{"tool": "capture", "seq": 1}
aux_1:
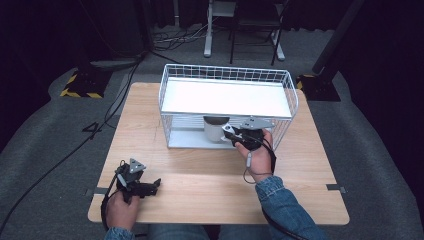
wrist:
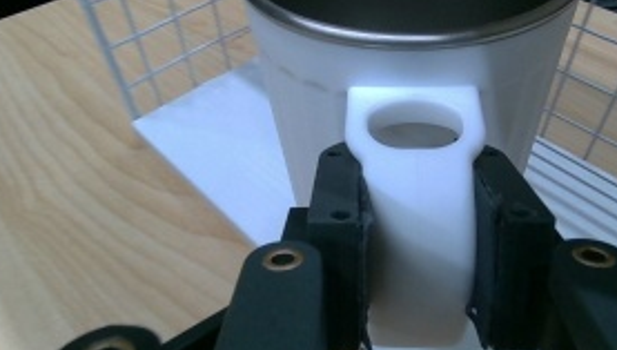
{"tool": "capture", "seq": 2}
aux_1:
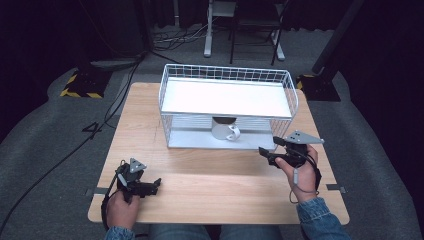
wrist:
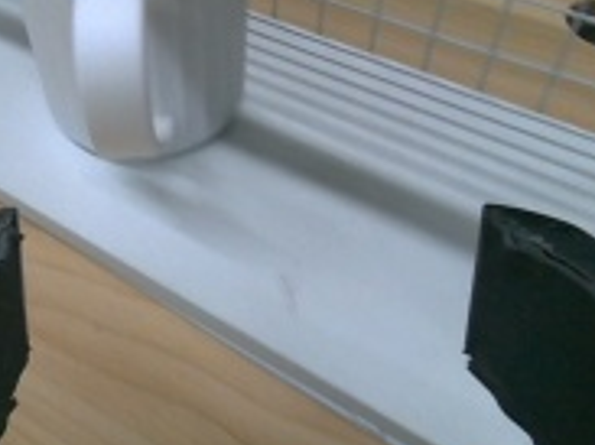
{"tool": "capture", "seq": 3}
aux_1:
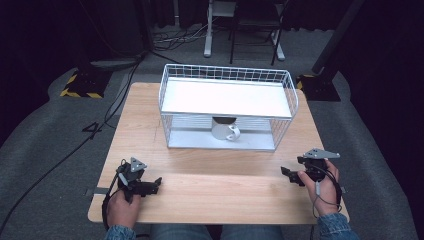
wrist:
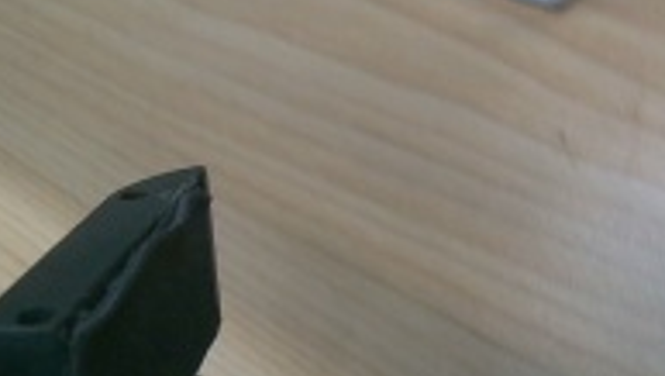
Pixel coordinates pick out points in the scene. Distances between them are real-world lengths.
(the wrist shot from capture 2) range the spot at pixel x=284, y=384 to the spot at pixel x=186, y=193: 8 cm
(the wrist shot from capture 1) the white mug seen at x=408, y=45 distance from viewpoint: 9 cm
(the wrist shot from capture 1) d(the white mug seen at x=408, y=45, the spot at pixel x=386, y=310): 5 cm
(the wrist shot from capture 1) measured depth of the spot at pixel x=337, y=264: 8 cm
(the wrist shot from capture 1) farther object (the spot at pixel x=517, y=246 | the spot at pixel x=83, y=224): The spot at pixel x=83, y=224
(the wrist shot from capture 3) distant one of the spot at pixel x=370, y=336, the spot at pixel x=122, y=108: The spot at pixel x=122, y=108
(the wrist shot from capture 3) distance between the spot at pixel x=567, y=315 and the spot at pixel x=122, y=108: 11 cm
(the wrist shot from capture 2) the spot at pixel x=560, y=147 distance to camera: 30 cm
